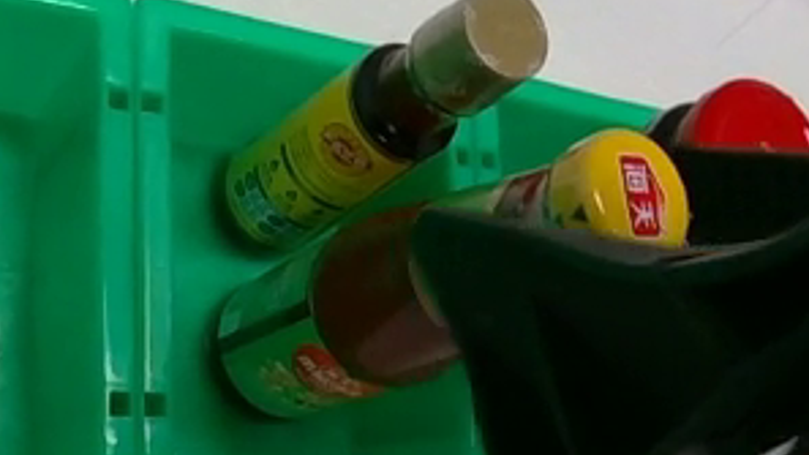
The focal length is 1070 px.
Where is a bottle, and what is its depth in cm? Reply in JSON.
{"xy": [379, 115], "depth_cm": 30.8}
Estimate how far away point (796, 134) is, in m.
0.355
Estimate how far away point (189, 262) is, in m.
0.392
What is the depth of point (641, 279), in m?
0.171
